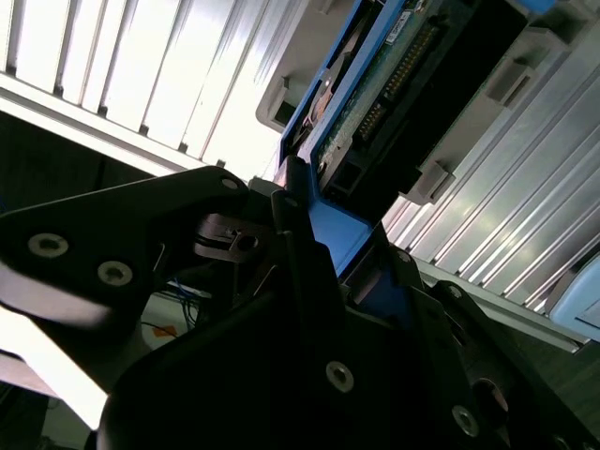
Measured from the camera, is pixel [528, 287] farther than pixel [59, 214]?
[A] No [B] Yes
B
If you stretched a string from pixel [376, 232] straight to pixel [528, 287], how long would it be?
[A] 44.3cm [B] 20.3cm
A
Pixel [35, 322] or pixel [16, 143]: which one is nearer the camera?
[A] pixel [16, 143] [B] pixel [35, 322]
B
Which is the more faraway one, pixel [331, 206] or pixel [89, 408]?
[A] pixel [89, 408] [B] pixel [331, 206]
B
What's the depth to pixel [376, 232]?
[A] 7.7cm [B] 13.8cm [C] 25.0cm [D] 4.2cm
B
